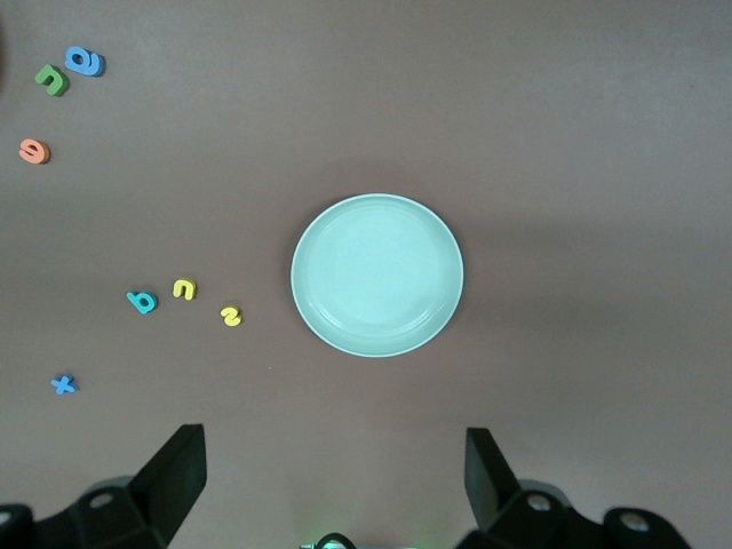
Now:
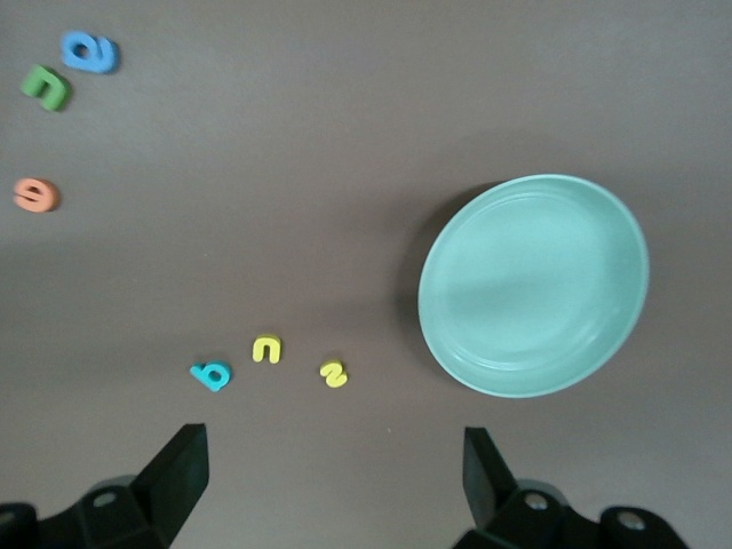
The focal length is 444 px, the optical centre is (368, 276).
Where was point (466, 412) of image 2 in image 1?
[326, 361]
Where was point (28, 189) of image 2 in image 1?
[29, 146]
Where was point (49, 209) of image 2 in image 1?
[41, 162]
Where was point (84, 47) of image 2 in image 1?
[80, 57]
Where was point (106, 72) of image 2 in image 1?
[93, 75]
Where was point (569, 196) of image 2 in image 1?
[411, 212]
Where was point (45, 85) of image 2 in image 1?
[50, 78]
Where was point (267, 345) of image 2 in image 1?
[184, 286]
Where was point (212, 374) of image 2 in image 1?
[142, 300]
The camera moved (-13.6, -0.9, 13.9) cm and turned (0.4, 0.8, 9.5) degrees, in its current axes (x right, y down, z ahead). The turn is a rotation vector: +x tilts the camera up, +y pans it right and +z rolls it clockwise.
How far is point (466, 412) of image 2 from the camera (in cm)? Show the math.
Match in image 1: (326, 361)
Lens distortion: small
Without the rotation = (326, 361) rotated by (-0.4, -0.8, -9.5) degrees = (335, 371)
Shift in x = 335 - 466 = -131 px
Pixels from centre = 335 - 368 = -33 px
Depth = (focal length × move right - pixels from centre × move ahead) / shift = (444 × (-13.6) - (-33) × 13.9) / (-131) = (-6038.4 - (-458.7)) / (-131) = -5579.7 / (-131) = 42.6 cm
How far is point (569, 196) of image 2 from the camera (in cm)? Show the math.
Match in image 1: (411, 212)
Lens distortion: small
Without the rotation = (411, 212) rotated by (-0.4, -0.8, -9.5) degrees = (394, 210)
Shift in x = 394 - 569 = -175 px
Pixels from centre = 394 - 368 = 26 px
Depth = (focal length × move right - pixels from centre × move ahead) / shift = (444 × (-13.6) - 26 × 13.9) / (-175) = (-6038.4 - 361.4) / (-175) = -6399.8 / (-175) = 36.6 cm
